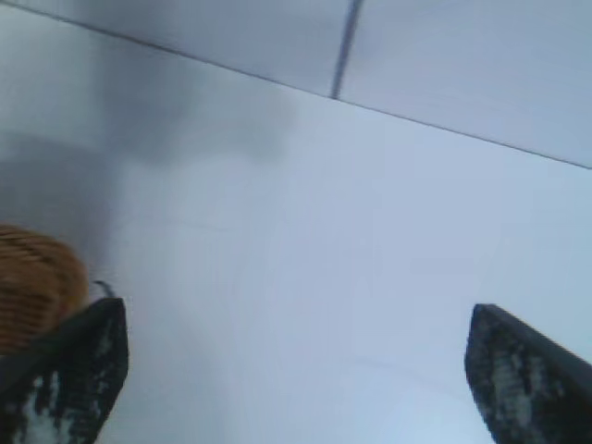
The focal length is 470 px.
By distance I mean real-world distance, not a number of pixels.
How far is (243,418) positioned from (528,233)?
0.233m

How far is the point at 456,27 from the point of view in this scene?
1.111 feet

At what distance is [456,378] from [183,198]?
225mm

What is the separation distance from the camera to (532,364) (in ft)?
0.309

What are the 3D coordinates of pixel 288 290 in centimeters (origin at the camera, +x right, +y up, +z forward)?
(-0.8, -5.5, 32.9)

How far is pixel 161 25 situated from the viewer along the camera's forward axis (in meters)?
0.346

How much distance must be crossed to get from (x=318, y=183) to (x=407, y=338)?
0.404ft

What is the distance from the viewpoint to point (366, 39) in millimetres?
335

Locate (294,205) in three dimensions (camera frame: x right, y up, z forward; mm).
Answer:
(-3, 4, 337)

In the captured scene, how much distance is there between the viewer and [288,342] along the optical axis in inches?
12.78

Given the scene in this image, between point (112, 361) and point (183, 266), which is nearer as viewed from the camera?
point (112, 361)

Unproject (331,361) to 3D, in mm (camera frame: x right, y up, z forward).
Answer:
(22, -102, 323)

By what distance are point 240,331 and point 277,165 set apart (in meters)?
0.119

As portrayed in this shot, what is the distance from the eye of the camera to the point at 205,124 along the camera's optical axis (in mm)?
345

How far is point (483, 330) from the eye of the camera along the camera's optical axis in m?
0.113

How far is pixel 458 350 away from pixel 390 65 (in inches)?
7.95

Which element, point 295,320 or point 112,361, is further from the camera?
point 295,320

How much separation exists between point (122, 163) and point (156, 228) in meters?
0.053

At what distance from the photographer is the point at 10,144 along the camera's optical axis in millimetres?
341

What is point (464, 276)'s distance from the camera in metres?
0.331
